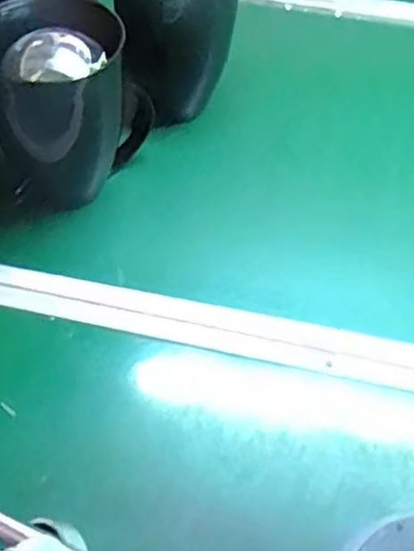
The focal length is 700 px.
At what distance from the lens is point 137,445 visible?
57.9 centimetres

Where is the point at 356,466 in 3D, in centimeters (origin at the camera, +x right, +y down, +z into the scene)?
(11.8, 15.1, 57.9)

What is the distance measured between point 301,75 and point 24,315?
48.9 centimetres

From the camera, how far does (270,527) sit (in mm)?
544

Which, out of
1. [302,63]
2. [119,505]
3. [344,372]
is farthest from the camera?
[302,63]

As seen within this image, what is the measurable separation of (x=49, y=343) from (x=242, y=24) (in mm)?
504

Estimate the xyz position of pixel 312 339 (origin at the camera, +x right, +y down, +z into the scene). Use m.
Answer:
(0.093, 0.056, 0.636)

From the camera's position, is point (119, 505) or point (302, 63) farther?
point (302, 63)

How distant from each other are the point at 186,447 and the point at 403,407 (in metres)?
0.197

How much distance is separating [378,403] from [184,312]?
0.188 m

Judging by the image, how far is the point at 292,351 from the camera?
63.2 cm

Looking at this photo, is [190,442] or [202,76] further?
[202,76]

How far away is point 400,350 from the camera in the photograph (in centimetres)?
63.4

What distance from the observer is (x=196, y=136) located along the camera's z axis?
776 millimetres

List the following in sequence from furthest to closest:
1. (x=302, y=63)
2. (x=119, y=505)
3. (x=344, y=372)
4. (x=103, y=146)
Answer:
(x=302, y=63), (x=103, y=146), (x=344, y=372), (x=119, y=505)

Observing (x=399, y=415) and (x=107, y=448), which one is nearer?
(x=107, y=448)

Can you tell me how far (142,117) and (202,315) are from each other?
251mm

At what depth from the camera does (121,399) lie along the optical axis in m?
0.598

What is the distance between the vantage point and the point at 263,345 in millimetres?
635

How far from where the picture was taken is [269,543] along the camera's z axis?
536 millimetres

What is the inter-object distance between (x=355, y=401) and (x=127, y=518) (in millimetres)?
223

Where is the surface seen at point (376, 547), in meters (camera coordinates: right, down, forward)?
(0.090, 0.145, 0.393)

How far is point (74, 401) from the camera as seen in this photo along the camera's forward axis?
1.950 ft
